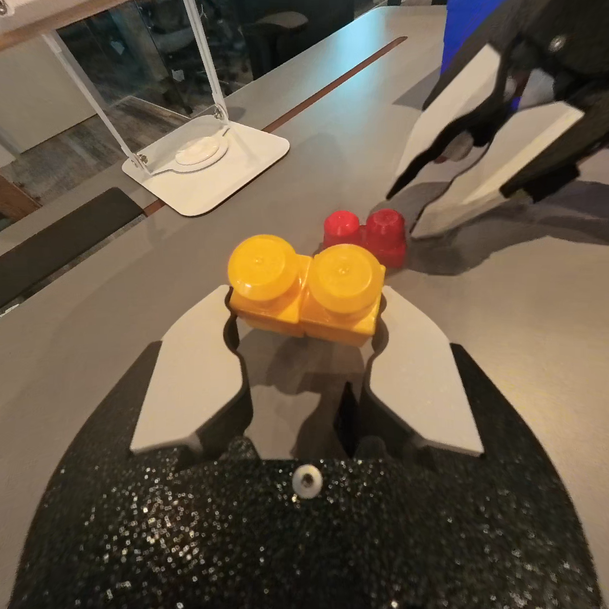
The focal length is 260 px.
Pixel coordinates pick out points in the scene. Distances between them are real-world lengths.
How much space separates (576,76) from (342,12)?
1.24 metres

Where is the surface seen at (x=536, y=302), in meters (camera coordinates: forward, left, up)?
(0.172, -0.157, 0.002)

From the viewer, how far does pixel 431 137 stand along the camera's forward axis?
0.557 ft

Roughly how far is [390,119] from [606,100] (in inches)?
9.96

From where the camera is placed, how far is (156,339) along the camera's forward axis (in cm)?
21.1

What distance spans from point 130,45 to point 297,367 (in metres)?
4.12

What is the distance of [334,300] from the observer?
87 millimetres

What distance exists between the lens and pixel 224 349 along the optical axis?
86 mm

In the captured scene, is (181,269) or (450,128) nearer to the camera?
(450,128)

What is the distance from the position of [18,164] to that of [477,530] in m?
3.75

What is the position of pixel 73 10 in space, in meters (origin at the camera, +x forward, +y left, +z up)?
(0.207, 0.187, 0.238)

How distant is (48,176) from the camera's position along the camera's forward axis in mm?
2089

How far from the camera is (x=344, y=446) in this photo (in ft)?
0.49

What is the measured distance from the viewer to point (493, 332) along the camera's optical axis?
16.7 cm

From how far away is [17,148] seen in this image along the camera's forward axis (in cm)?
243.2

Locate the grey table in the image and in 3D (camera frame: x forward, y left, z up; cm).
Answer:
(132, 313), at (23.0, 15.5, -0.8)

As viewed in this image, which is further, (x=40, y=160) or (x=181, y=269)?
(x=40, y=160)

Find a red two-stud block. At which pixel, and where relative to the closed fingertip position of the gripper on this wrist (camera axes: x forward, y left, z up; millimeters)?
(365,237), offset (55, -47, 43)

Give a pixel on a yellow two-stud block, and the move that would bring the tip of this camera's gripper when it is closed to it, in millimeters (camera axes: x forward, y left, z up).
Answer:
[343,280], offset (-57, -12, -1)

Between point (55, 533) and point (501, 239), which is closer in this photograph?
point (55, 533)
